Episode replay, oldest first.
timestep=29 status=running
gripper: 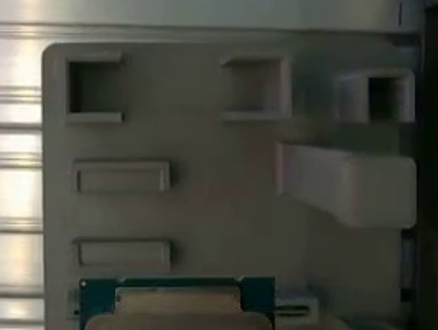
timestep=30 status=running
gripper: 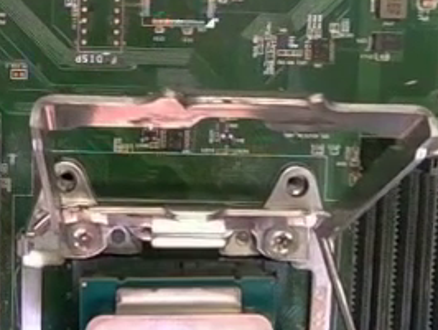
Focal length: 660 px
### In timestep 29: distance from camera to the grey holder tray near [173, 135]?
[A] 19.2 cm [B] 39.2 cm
[B] 39.2 cm

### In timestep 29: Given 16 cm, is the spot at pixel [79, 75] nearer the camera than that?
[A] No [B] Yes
[A] No

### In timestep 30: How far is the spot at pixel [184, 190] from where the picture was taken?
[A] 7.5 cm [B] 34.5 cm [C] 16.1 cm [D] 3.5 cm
[C] 16.1 cm

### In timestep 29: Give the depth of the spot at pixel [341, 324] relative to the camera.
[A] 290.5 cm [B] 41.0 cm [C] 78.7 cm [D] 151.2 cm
[B] 41.0 cm

